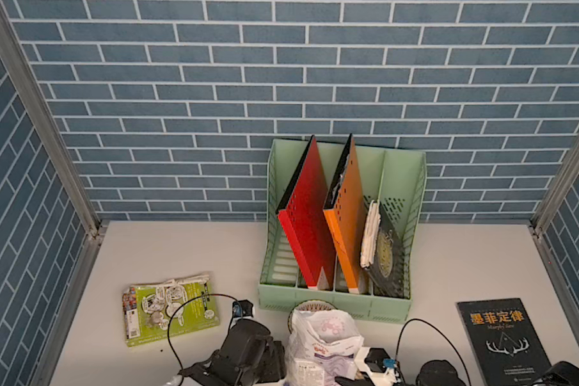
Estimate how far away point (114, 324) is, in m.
1.05
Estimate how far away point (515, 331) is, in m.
1.02
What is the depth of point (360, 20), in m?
0.87
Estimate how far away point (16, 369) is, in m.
0.94
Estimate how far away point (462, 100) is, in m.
1.00
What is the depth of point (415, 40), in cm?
89.9
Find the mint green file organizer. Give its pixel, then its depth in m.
(396, 176), 1.050 m
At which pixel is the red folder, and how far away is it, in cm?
(306, 223), 86.4 cm
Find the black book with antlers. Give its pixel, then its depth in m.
(508, 353), 0.985 m
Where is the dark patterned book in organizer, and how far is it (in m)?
(388, 276), 0.995 m
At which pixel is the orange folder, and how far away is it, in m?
(347, 226), 0.925 m
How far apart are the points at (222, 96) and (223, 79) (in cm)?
3.7
